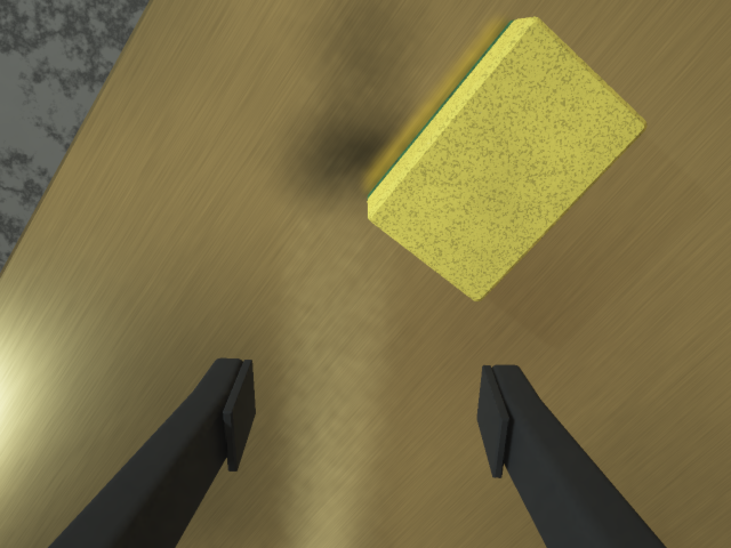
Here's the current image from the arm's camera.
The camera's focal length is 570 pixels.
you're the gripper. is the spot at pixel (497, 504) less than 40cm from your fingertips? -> yes
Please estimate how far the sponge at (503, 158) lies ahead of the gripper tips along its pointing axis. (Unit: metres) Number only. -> 0.10
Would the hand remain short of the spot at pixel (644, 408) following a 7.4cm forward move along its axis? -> yes
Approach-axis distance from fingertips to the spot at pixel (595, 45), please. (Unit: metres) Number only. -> 0.13
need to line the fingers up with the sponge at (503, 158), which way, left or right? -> right
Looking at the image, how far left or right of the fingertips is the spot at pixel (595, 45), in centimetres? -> right: 10
